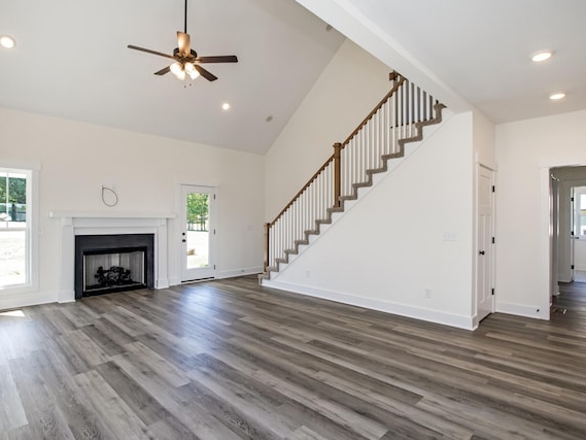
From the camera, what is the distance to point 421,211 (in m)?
4.83

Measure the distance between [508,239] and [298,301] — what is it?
11.2ft

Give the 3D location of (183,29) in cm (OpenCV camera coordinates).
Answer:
(-166, -289, 516)

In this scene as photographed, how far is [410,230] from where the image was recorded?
4.94 m

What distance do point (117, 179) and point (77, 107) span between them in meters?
1.36

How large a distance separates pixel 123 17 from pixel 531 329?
6784 millimetres

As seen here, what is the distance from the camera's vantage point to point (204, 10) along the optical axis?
4.95 meters

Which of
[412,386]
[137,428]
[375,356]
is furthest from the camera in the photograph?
[375,356]

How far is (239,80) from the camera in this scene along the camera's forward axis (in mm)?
6422

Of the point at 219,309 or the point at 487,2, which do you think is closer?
the point at 487,2

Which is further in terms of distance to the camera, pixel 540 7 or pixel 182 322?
pixel 182 322

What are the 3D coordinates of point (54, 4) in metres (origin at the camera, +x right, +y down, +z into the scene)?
(-2.94, -2.65, 4.14)

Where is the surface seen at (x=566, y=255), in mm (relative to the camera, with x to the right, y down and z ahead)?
(6022, 769, 7637)

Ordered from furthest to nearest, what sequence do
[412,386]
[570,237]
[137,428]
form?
[570,237] → [412,386] → [137,428]

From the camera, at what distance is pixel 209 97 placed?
21.4 feet

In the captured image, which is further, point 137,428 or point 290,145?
point 290,145

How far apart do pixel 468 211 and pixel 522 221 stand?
4.40ft

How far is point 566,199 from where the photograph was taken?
7335 millimetres

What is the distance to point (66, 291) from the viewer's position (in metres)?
5.70

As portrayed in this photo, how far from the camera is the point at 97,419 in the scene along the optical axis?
2383 mm

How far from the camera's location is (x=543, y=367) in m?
3.30

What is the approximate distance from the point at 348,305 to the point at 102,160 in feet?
16.5

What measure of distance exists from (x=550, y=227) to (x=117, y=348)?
5.92 m
